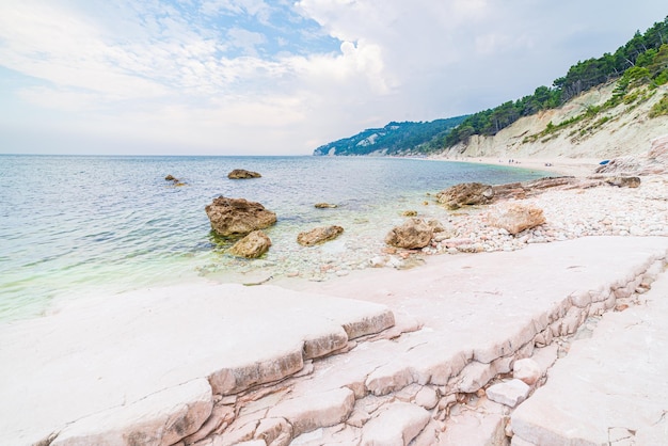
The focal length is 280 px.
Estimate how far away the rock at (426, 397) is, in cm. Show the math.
Opposite edges: (417, 393), (437, 402)
Physical size ~ 24.3 cm
Apparent size = sqrt((437 - 417)**2 + (402 - 393)**2) = 22 px
Depth = focal length * physical size / apparent size = 280 * 24.3 / 22 = 309.3 cm
